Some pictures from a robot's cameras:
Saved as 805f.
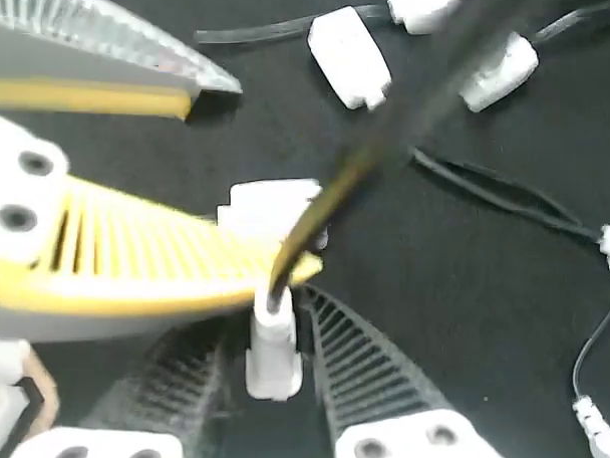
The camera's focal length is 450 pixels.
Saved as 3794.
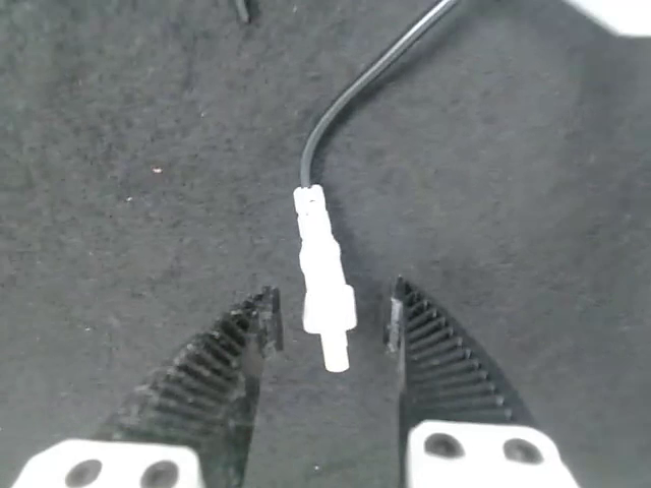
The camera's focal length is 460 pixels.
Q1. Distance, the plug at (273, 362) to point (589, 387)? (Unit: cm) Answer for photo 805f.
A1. 19.1 cm

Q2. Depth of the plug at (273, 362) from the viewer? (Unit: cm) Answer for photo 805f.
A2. 11.4 cm

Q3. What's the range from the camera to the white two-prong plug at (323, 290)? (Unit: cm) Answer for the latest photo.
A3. 13.2 cm

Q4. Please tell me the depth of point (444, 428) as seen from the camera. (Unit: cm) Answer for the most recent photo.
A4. 7.9 cm

